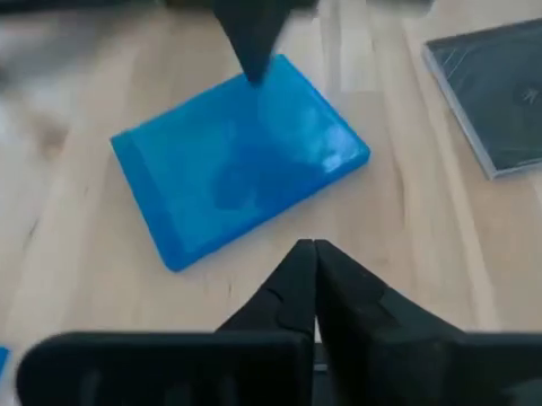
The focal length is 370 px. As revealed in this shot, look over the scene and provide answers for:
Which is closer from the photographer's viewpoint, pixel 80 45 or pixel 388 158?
pixel 388 158

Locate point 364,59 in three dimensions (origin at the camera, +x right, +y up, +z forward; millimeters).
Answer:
(85, 131, 330)

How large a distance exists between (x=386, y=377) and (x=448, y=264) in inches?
8.13

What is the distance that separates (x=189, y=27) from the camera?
0.381 meters

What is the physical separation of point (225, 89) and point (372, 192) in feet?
0.509

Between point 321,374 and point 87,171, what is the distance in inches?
9.49

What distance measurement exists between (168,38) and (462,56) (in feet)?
0.928

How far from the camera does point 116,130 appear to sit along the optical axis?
324 mm

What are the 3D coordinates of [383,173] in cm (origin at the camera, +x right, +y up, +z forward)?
(8.4, 2.2, 27.2)

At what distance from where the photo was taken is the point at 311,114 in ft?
0.967

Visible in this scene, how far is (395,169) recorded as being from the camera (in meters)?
0.272

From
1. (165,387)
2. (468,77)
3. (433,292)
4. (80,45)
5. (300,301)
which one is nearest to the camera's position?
(165,387)

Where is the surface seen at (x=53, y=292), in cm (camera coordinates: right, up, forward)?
(-15.3, -6.3, 25.6)

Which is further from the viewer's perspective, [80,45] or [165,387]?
[80,45]

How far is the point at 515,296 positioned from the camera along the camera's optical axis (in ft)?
0.722

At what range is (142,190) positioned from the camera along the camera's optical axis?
10.95 inches

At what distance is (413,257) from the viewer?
239 mm

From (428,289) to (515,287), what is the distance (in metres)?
0.053

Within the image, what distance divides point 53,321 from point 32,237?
0.074 metres

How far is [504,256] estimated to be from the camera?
9.13 inches

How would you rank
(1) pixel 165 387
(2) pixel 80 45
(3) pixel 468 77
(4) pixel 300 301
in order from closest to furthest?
1. (1) pixel 165 387
2. (4) pixel 300 301
3. (3) pixel 468 77
4. (2) pixel 80 45

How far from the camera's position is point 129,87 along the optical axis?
1.144 feet

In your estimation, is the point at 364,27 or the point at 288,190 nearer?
the point at 288,190
